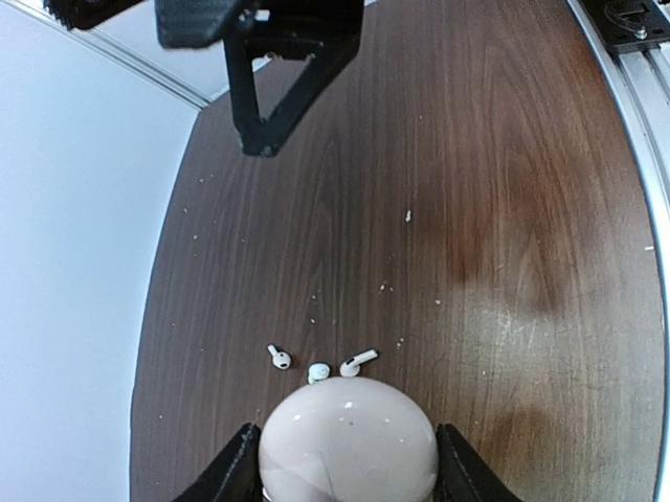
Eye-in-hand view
[INFO] point <306, 402> range from camera (inches): 3.2
[INFO] nearer to lens (point <165, 421> / point <534, 283>): point <534, 283>
[INFO] depth reading for point <371, 414> (inches): 3.1
[INFO] real distance point <534, 283> to point <165, 421> (inches): 19.5
[INFO] range point <647, 300> to point <188, 110> (inches): 33.8
[INFO] straight-line distance point <246, 305> to point <371, 414> (inches): 12.6
[INFO] camera depth of point <246, 305> (inches): 14.9
[INFO] viewer distance to point <647, 300> (inches): 6.1
